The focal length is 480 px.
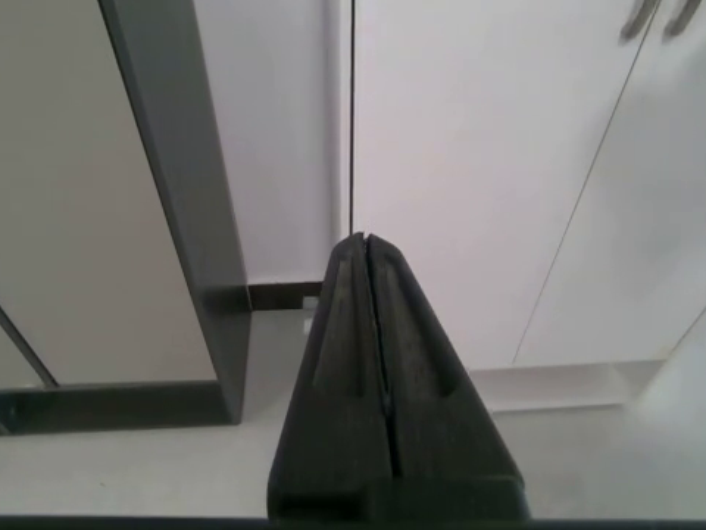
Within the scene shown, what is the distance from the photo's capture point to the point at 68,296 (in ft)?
1.715

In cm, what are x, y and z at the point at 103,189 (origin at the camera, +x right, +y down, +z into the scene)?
(-23.2, -7.0, 43.4)

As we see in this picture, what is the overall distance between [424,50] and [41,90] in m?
0.304

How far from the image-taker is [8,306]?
52.6 cm

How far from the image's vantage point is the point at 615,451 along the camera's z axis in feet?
2.446

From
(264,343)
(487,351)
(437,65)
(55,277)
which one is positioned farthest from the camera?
(264,343)

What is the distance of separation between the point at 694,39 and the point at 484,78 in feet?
0.551

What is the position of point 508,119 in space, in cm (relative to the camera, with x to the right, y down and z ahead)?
(13.3, -12.6, 42.9)

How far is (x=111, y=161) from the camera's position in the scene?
41.6cm

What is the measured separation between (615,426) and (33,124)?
864mm

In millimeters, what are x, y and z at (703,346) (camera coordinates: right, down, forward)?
(624, 146, 891)

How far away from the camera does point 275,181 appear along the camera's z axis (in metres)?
0.749

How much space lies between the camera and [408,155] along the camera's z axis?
442 mm

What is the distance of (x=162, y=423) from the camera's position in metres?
0.730

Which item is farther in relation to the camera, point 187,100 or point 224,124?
point 224,124

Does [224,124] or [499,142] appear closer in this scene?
[499,142]

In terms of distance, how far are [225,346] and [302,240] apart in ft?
0.799

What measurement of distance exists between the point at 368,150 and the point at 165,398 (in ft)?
1.680

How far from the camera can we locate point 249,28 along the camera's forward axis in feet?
1.964

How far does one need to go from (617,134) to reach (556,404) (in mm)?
478

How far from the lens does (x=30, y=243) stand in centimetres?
46.9

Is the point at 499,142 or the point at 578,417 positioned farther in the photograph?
the point at 578,417

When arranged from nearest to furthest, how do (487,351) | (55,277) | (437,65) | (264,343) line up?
(437,65)
(55,277)
(487,351)
(264,343)
